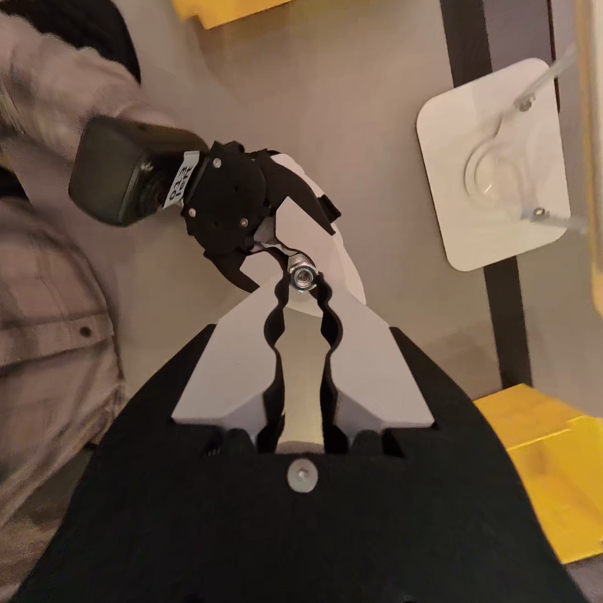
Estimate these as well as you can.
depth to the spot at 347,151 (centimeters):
33.0
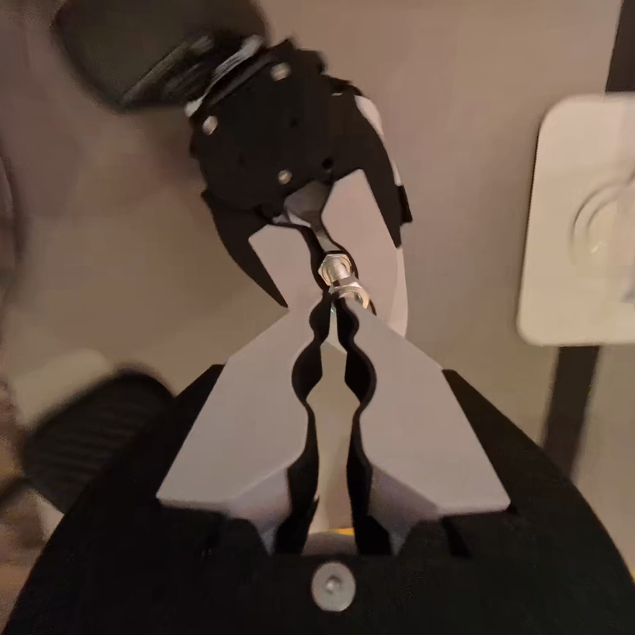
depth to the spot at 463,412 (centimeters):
8.0
